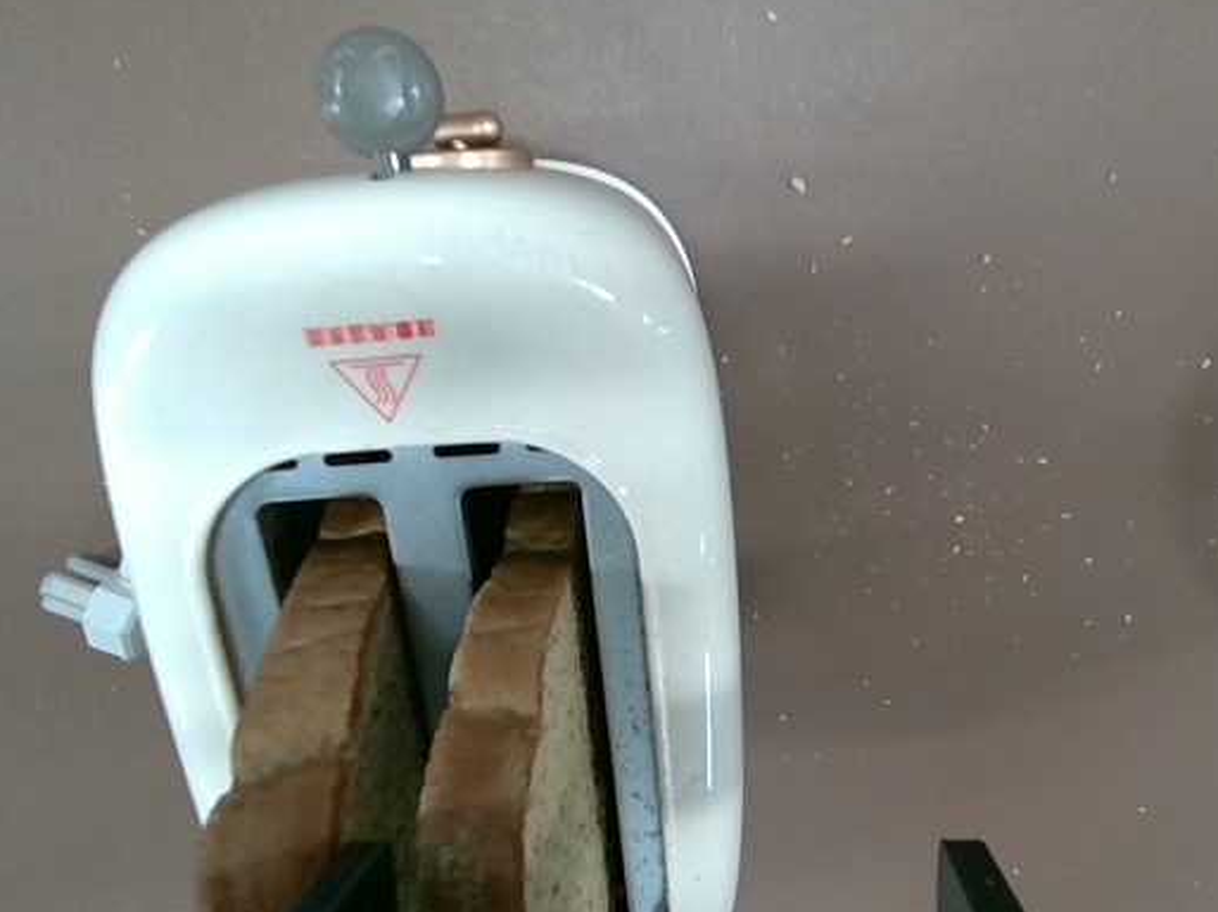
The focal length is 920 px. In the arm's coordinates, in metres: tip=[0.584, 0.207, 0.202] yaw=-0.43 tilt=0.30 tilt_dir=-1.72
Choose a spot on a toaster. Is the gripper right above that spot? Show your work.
Toaster: at (409, 383)
Where the gripper would land: (663, 708)
Gap right in the image ~ -0.045 m
Gap up in the image ~ 0.077 m
Image right, in the arm's axes = (cos(yaw), sin(yaw)) = (cos(-0.43), sin(-0.43)) = (0.909, -0.417)
Image up, in the arm's axes = (-sin(yaw), cos(yaw)) = (0.417, 0.909)
Move = gap right * image right + gap up * image up = -0.045 * (0.909, -0.417) + 0.077 * (0.417, 0.909) = (-0.009, 0.089) m
Target = tip + move = (0.584, 0.207) + (-0.009, 0.089) = (0.575, 0.296) m
Distance to move = sqrt((-0.009)**2 + 0.089**2) = 0.089 m
Lined up (within 0.02 m)? 0.089 >= 0.02, so no
